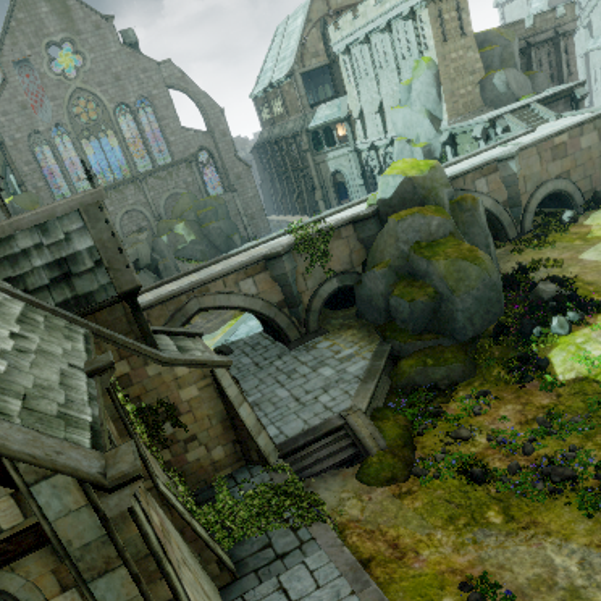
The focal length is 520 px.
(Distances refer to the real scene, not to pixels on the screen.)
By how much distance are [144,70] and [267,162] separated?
18815mm

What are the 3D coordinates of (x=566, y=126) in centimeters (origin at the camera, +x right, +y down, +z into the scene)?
(1490, -972, 3148)

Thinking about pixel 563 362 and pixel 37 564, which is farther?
pixel 563 362

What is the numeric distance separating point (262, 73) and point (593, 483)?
59.9m

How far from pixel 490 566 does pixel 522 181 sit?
78.2 feet

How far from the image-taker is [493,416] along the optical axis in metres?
18.4

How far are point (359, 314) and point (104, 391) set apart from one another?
18237 mm

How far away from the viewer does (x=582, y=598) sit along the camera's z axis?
11.4m

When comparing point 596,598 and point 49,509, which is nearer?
point 49,509

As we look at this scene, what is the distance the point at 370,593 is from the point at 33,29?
181ft

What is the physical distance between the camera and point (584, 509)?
13470mm

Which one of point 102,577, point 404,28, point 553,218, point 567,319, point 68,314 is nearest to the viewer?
point 102,577

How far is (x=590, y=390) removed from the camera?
57.8 feet

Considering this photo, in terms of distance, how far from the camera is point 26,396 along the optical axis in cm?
780

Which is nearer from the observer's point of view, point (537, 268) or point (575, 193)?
point (537, 268)

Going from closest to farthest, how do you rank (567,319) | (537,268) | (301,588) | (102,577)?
1. (102,577)
2. (301,588)
3. (567,319)
4. (537,268)

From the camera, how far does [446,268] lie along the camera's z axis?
22.2m

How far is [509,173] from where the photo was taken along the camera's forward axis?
30.2 meters

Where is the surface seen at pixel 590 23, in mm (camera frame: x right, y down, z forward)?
(36897, -35351, 72674)

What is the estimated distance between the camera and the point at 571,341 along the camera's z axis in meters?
19.5

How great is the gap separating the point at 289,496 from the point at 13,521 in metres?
10.4

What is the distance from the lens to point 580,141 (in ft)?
106

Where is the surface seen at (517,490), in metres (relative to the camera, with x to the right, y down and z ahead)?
(6.05, 5.38, 14.76)
